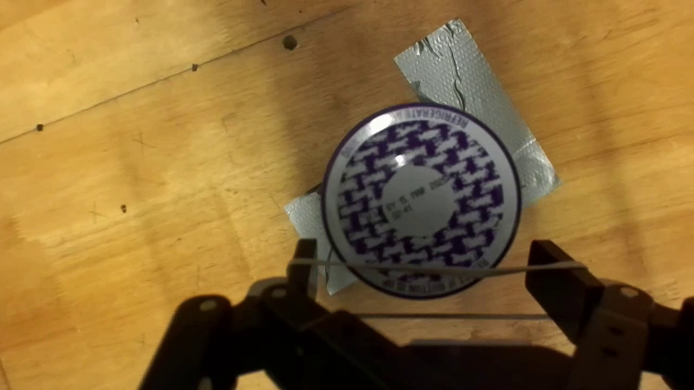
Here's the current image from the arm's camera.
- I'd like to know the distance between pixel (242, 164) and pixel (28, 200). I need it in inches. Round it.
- 7 in
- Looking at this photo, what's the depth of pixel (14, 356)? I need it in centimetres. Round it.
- 30 cm
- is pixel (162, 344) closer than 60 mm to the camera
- No
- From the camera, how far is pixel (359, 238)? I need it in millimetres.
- 134 mm
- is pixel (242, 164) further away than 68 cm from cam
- No
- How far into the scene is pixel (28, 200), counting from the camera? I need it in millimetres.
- 295 mm
